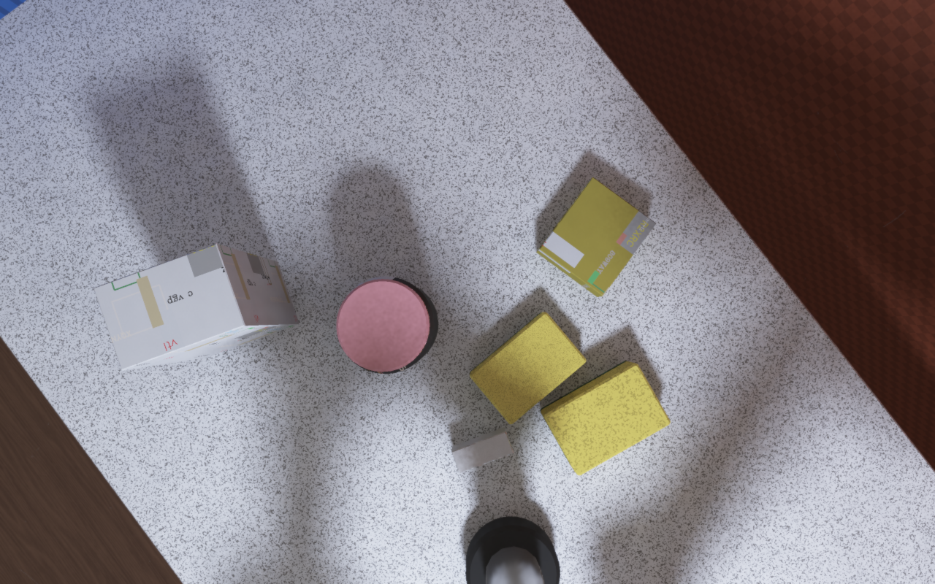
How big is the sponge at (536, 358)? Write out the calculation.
Physical size ≈ 9.3 cm
Edge pixels: (488, 399), (565, 335)
Apparent size = √((565 − 488)² + (399 − 335)²) = 100 px
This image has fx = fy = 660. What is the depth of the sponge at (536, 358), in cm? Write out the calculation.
Distance from the camera = focal length × physical size / apparent size = 660 × 9.3 / 100 = 61.4 cm
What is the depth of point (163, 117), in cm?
65.5
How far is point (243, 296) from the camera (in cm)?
50.8
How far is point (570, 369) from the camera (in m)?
0.617
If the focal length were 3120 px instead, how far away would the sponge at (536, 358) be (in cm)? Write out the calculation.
Distance from the camera = focal length × physical size / apparent size = 3120 × 9.3 / 100 = 290.2 cm
